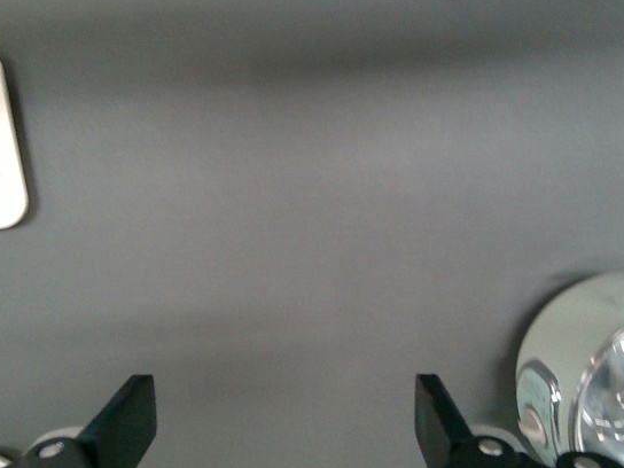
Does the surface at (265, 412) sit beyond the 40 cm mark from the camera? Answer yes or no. yes
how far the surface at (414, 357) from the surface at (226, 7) about 47.2 cm
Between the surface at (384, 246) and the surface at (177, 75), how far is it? about 31.8 cm
